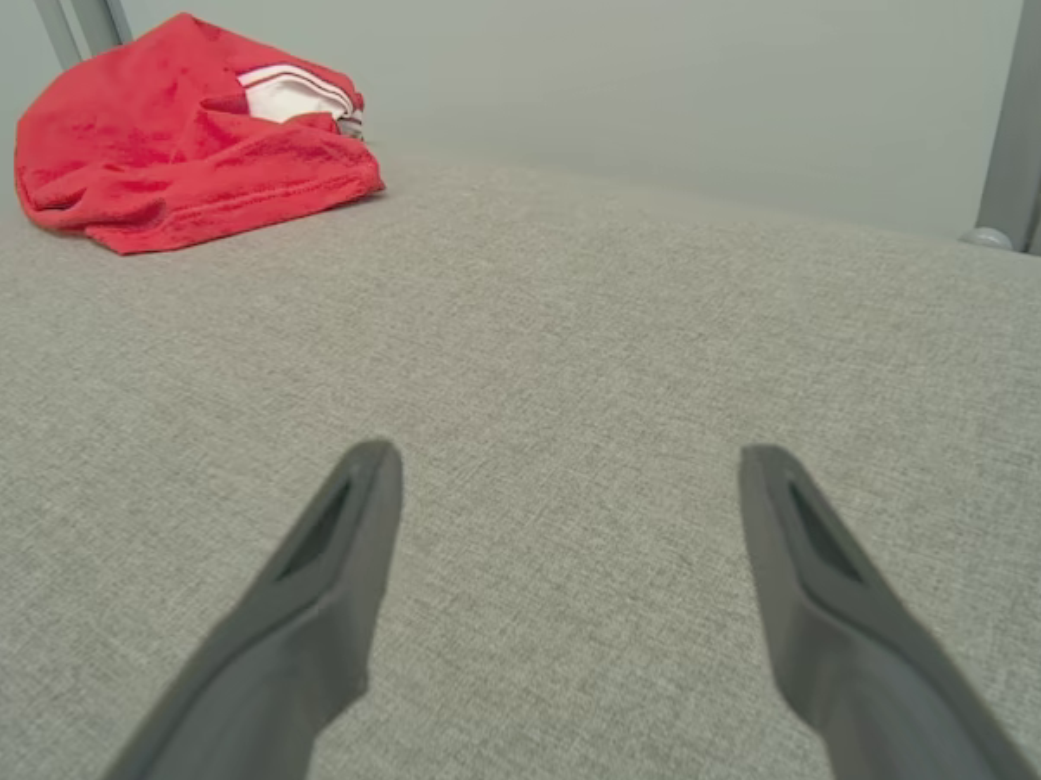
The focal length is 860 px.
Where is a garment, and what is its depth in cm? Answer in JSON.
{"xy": [189, 139], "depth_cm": 47.6}
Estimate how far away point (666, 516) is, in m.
0.232
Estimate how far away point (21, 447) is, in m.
0.295
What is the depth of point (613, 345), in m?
0.301
